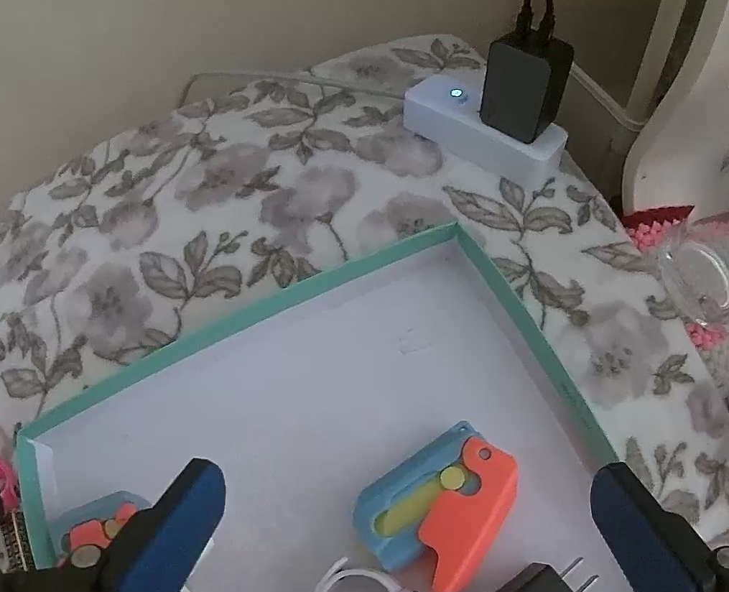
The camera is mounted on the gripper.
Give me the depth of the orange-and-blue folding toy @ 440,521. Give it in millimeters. 166
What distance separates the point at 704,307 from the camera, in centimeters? 21.6
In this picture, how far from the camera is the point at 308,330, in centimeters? 24.0
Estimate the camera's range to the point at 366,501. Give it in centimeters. 17.5
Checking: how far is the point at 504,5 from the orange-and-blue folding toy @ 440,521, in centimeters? 51.3
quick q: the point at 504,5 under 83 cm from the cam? Yes.
